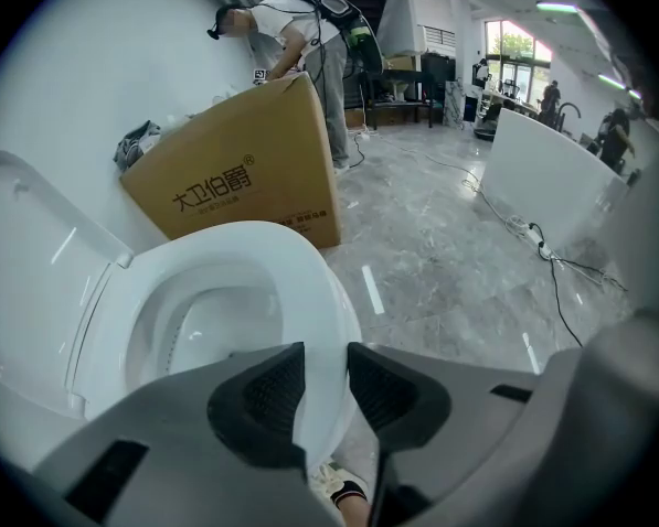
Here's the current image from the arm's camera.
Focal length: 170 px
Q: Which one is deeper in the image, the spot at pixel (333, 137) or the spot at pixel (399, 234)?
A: The spot at pixel (333, 137)
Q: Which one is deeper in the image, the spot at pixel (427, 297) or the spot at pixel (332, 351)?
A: The spot at pixel (427, 297)
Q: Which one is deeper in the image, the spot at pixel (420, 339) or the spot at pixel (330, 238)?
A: The spot at pixel (330, 238)
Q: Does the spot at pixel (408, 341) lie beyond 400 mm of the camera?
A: Yes
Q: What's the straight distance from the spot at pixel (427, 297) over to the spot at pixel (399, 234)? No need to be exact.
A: 349 mm
